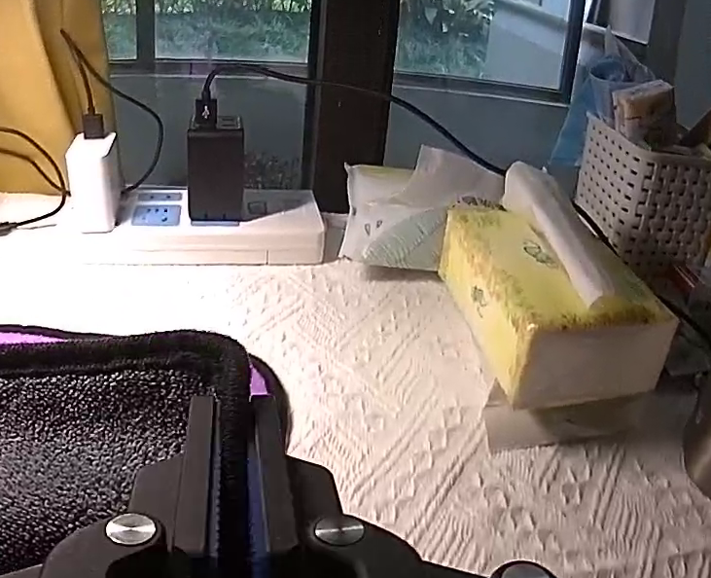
Q1. Tell me the distance between the camera and point (509, 510). Use centimeters. Number only.
A1. 25.8

Q2. Roughly how far is point (535, 217) from point (142, 295) in the actual scene, in centimeters? Number only.
A2. 24.1

Q3. Identify whichever of point (547, 262) and point (142, 295) lies farther from the camera.
A3. point (142, 295)

Q4. How do point (373, 304) and point (535, 217) compare, which is closer to the camera?
A4. point (535, 217)

Q5. What depth would a depth sensor at the camera report for point (11, 40), in centimeters? Number only.
A5. 33.5

Q6. depth of point (105, 304)
Use centimeters. Number only.
A6. 35.0

